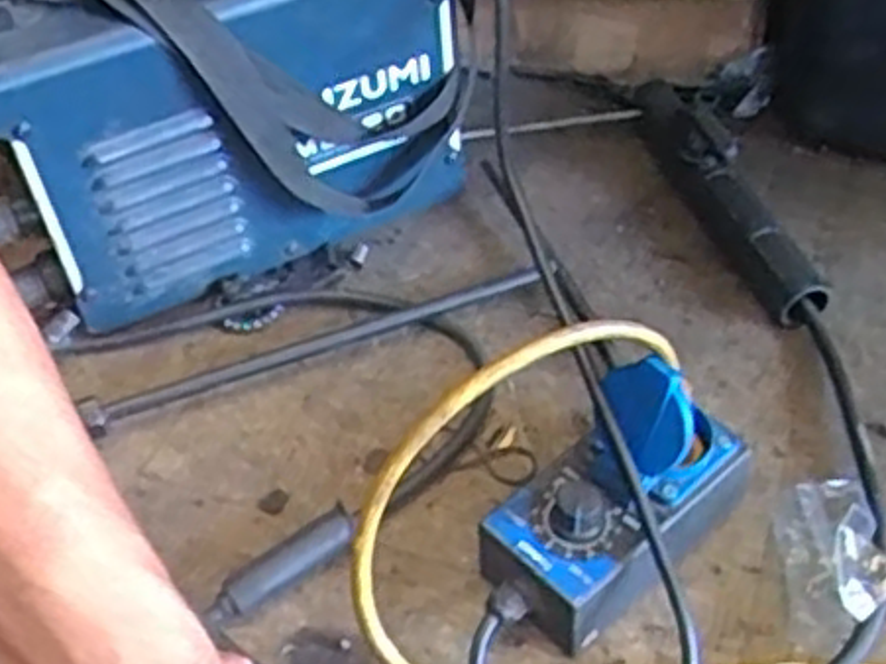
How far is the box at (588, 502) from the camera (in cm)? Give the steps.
Edges: (682, 376), (492, 586)
Actual span ≈ 12.3 cm
Span in the image = sqrt((682 - 492)^2 + (586 - 376)^2) = 283 px
Focal length ≈ 1140 px
Depth = focal length * actual span / span in the image = 1140 * 12.3 / 283 = 49.5 cm
